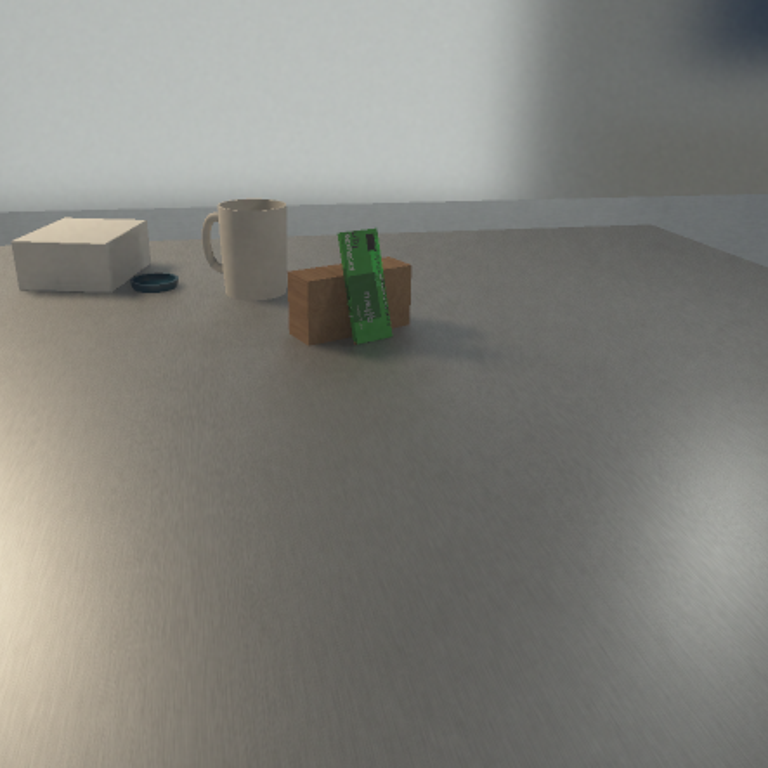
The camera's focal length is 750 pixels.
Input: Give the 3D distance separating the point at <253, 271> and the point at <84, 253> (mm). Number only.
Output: 191
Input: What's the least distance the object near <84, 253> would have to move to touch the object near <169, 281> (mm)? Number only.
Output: 13
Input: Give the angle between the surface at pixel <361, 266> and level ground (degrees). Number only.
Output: 73
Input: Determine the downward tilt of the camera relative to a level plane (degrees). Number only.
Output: 24
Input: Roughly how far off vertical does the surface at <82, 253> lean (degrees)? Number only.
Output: 0
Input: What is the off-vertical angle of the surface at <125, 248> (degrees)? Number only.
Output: 0
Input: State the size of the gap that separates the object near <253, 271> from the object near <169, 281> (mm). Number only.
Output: 40
